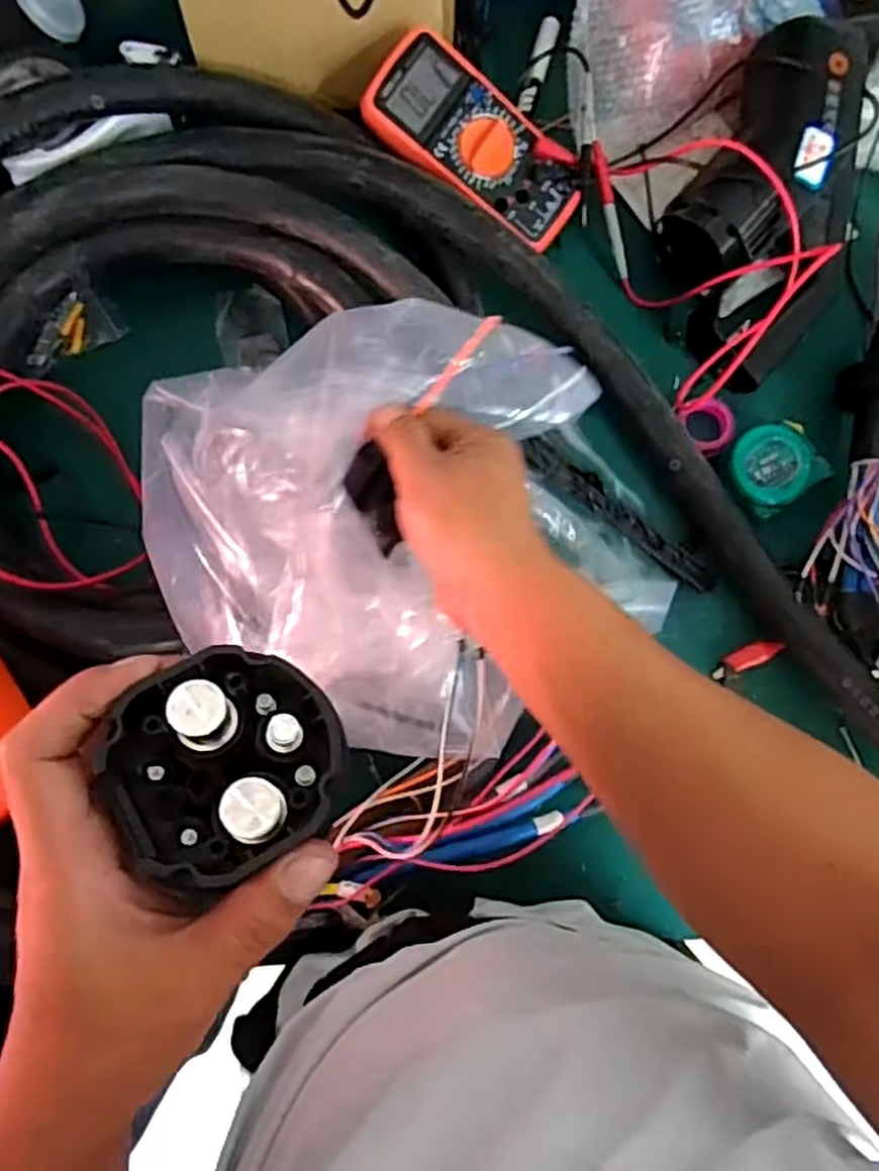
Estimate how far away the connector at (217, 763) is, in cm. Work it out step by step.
Edge pixels: (114, 836), (328, 698)
True span ≈ 8.0 cm
Span in the image = √((328 - 114)² + (836 - 698)²) = 255 px
Focal length ≈ 750 px
Depth = focal length × true span / span in the image = 750 × 8.0 / 255 = 23.5 cm
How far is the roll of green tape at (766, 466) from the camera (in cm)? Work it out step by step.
Edge pixels: (728, 461), (814, 461)
True span ≈ 6.2 cm
Span in the image = 814 - 728 = 86 px
Depth = focal length × true span / span in the image = 750 × 6.2 / 86 = 54.1 cm
